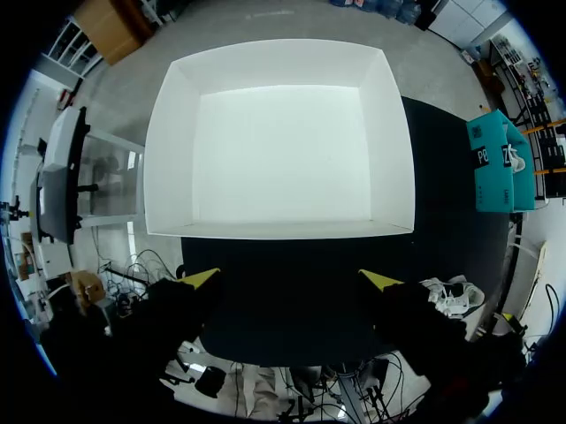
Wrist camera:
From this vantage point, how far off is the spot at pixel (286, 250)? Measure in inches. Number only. 13.8
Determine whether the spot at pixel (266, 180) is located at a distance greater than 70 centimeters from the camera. No.
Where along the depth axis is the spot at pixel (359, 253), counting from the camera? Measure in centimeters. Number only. 35.2
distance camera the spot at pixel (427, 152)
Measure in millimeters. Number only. 350
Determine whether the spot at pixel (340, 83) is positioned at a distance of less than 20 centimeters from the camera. No.
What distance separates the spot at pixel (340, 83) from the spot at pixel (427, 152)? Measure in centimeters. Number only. 26.6
